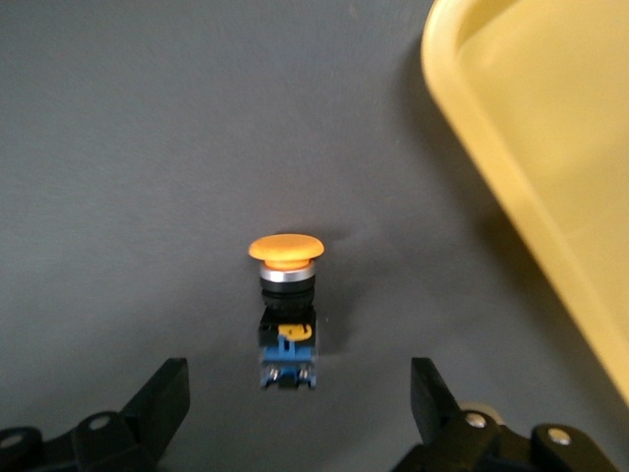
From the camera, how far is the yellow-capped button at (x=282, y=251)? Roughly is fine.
about 0.19m
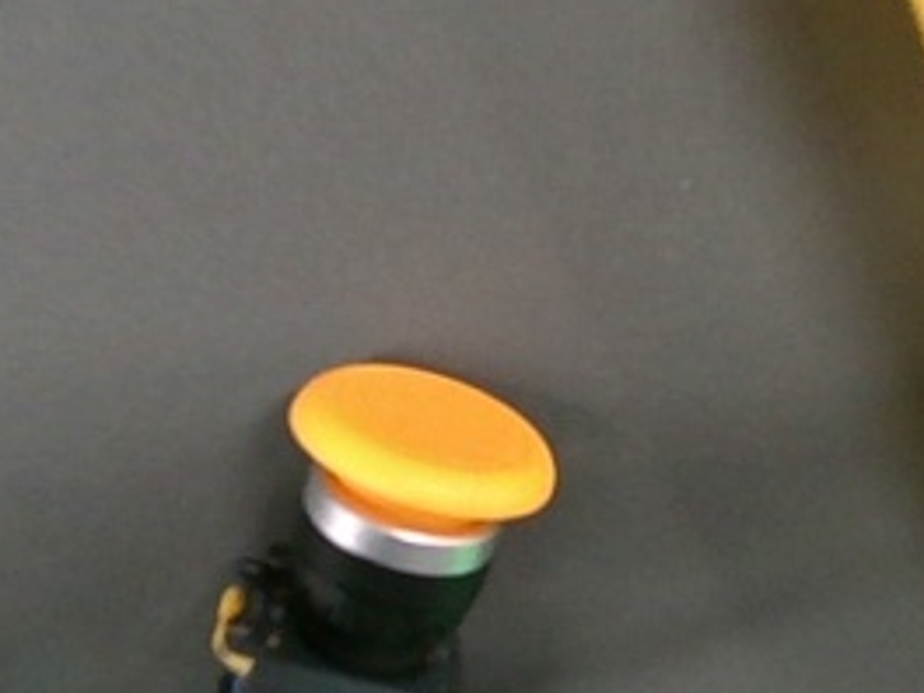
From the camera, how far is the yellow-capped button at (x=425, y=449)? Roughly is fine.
about 0.19m
